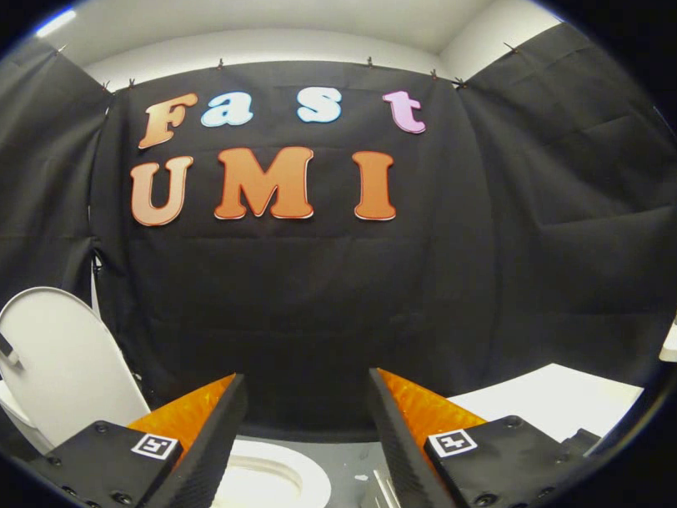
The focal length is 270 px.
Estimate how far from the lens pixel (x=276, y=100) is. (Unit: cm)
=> 111.3 cm
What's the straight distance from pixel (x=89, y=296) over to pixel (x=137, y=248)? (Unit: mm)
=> 453 mm
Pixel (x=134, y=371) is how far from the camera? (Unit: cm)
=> 118.4 cm
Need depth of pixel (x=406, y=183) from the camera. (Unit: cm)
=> 115.0 cm
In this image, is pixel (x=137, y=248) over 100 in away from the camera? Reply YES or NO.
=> NO
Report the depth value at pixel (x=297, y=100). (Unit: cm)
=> 112.0 cm
